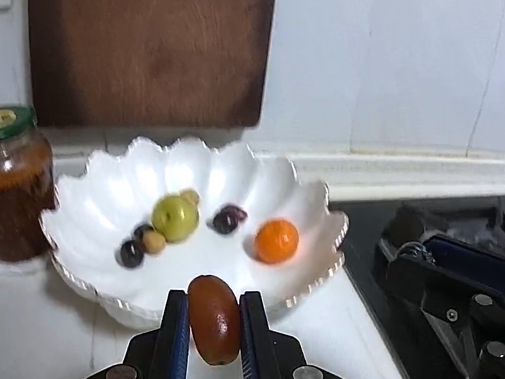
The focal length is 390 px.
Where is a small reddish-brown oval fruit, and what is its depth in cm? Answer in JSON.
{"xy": [216, 328], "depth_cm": 11.2}
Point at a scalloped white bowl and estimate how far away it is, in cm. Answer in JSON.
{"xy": [100, 205], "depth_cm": 40.8}
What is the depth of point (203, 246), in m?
0.405
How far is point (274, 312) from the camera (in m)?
0.265
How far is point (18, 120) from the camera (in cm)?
32.1
